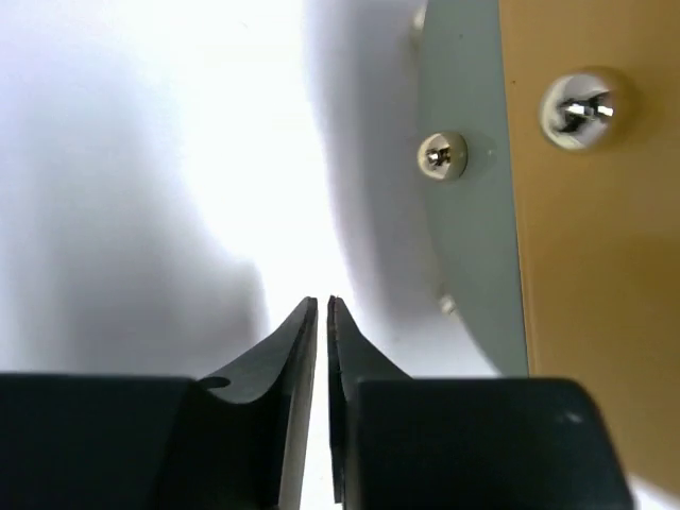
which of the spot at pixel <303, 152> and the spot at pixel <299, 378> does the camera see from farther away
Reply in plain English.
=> The more distant is the spot at pixel <303, 152>.
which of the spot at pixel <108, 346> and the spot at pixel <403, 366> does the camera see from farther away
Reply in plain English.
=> The more distant is the spot at pixel <403, 366>.
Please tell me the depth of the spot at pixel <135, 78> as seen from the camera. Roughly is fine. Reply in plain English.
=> That's 8 inches.
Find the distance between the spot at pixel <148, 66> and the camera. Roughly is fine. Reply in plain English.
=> That's 8 inches.
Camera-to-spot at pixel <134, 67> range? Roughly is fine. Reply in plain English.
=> It's 8 inches away.
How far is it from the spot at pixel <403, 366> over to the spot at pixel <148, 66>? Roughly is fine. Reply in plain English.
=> About 9 inches, straight-line.
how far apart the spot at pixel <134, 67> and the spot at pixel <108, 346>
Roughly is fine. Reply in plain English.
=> That's roughly 6 inches.
